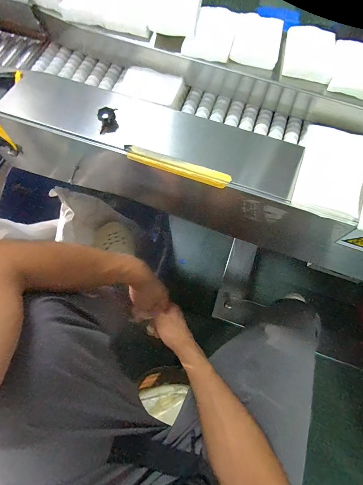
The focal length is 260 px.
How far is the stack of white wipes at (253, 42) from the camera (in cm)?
42.3
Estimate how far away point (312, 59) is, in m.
0.41
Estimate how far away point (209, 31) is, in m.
0.41
